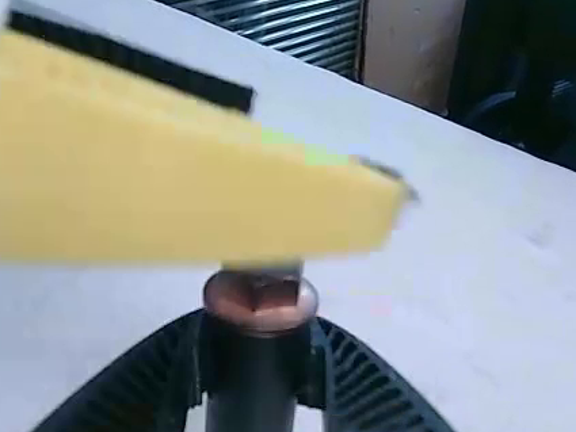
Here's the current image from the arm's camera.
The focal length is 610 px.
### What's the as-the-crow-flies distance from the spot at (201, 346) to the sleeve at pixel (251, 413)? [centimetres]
about 1.7 centimetres

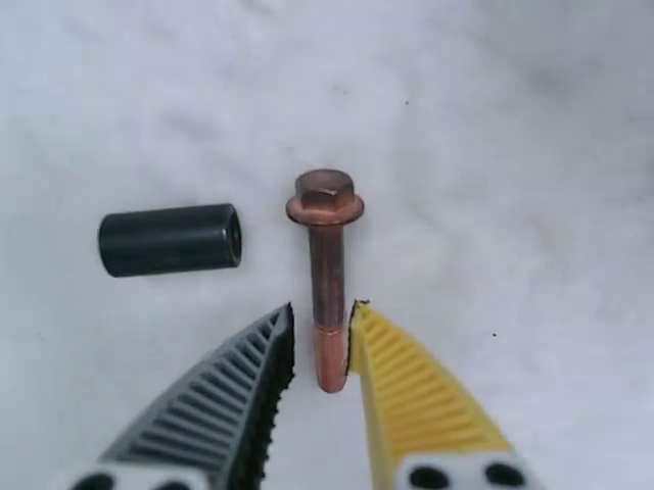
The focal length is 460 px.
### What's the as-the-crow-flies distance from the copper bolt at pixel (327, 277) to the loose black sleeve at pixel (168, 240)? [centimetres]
about 4.4 centimetres

